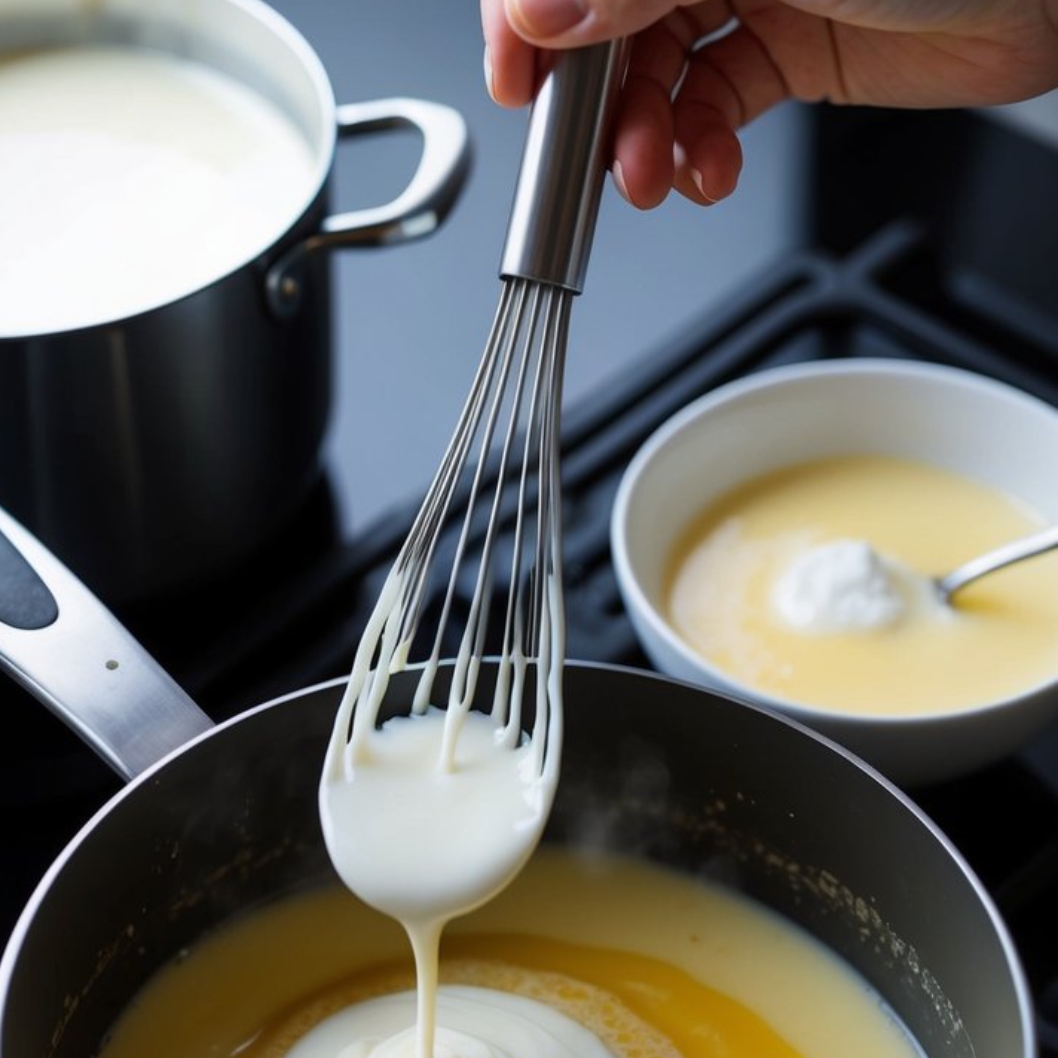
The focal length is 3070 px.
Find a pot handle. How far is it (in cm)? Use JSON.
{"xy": [396, 211], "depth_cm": 77.6}
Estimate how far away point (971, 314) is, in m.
0.899
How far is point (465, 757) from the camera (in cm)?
66.9
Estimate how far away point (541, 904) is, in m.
0.742
